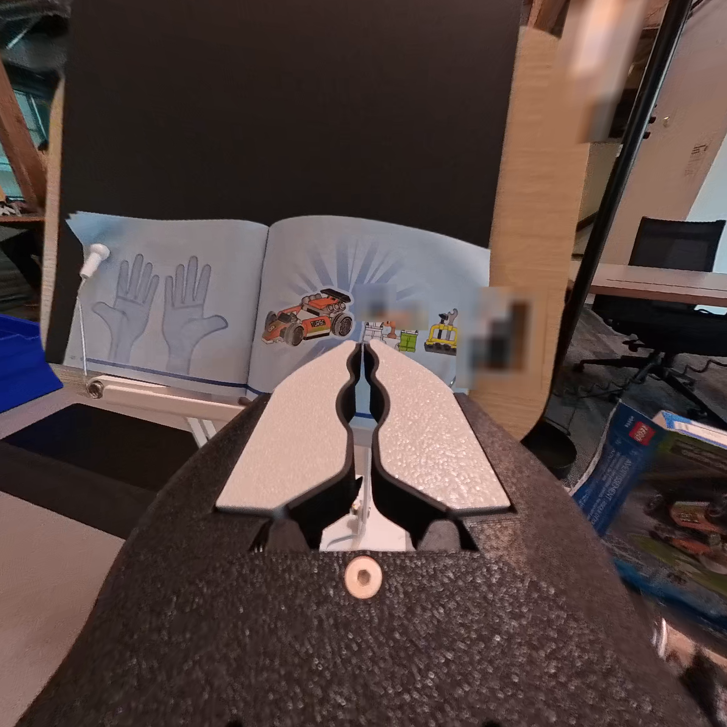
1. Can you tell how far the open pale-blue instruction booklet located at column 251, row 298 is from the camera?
Depth: 18.1 centimeters.
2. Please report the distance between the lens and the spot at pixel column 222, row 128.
About 18.5 centimeters.
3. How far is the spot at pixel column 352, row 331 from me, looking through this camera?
Its depth is about 15.4 centimeters.
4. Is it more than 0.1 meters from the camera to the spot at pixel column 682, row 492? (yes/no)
Yes.
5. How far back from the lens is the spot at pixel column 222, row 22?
Somewhere near 18.4 centimeters.
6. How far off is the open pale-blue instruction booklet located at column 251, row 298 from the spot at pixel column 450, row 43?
It's about 17.5 centimeters.
